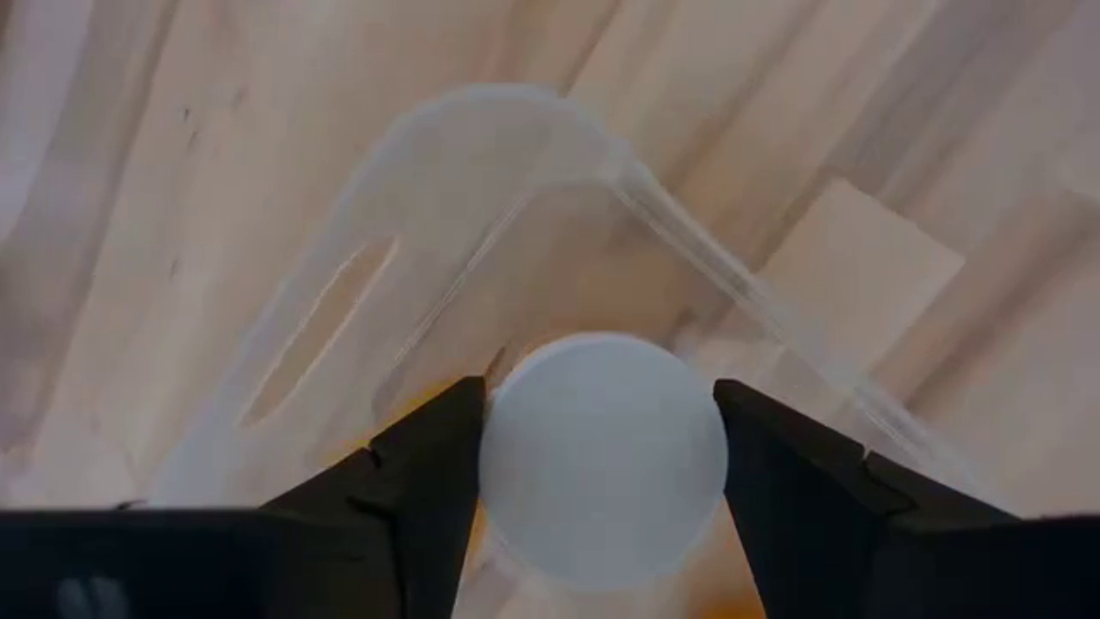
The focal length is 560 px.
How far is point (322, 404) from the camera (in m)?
0.182
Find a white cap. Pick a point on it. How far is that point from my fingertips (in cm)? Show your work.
Where the fingertips would meet: at (605, 412), depth ≈ 11.0 cm
White cap: at (602, 456), depth ≈ 9.0 cm
Ahead = object depth - fingertip depth = 9.0 - 11.0 = -2.0 cm
Right of the fingertips ≈ -0.2 cm
Down from the fingertips ≈ 0.4 cm
Straight-line distance = sqrt(ahead^2 + right^2 + down^2) = sqrt((-2.0)^2 + (-0.2)^2 + 0.4^2) = 2.0 cm
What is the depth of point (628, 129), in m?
0.147
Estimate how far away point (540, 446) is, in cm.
9.0
